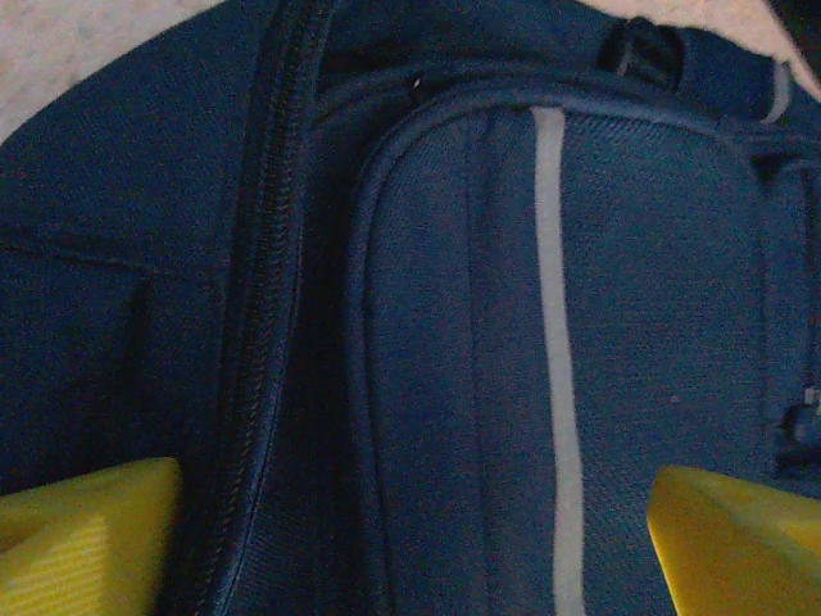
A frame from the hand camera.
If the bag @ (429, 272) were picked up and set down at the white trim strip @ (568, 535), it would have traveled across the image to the right.
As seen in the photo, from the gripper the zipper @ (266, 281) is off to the left.
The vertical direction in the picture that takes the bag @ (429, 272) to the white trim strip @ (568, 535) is down.
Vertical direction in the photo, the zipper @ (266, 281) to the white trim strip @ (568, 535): down.
